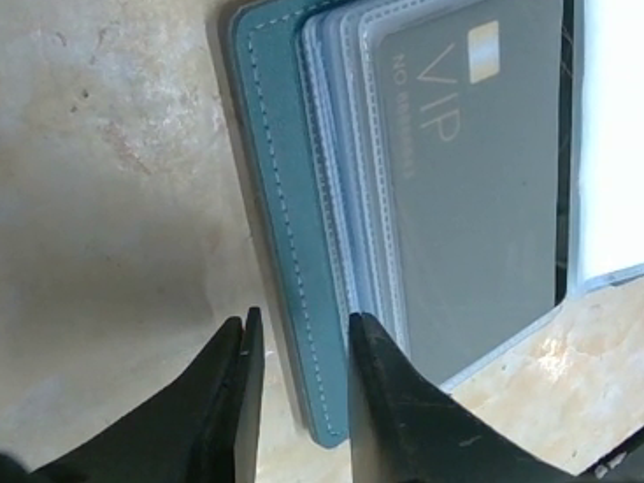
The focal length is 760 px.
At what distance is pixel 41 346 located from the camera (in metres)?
0.13

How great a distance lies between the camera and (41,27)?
0.379ft

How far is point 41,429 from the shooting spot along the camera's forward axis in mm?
140

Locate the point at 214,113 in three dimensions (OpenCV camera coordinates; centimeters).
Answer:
(-2.0, -2.4, 13.9)

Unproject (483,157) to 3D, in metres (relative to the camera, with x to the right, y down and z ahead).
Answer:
(0.034, -0.018, 0.162)

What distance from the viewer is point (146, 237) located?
139 millimetres

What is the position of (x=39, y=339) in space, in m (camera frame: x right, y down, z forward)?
(-0.050, 0.017, 0.133)

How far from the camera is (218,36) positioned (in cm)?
13.4

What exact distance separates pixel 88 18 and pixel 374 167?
0.191 feet

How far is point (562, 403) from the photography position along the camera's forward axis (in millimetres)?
251

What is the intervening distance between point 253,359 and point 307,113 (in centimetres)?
4.8

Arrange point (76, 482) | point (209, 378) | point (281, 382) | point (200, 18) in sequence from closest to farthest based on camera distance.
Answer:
point (76, 482)
point (209, 378)
point (200, 18)
point (281, 382)

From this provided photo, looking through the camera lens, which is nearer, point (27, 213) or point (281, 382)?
point (27, 213)

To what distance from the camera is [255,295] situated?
0.16 m

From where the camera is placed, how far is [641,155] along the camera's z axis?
18.6 centimetres

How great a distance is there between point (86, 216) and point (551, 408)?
175 millimetres

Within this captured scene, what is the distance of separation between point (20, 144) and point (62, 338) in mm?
37

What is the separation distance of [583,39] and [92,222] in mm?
114

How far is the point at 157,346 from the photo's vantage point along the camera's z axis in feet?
0.49

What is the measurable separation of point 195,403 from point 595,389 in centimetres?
19.9

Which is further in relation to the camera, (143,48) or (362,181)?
(362,181)

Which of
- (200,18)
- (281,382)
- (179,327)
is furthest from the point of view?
(281,382)
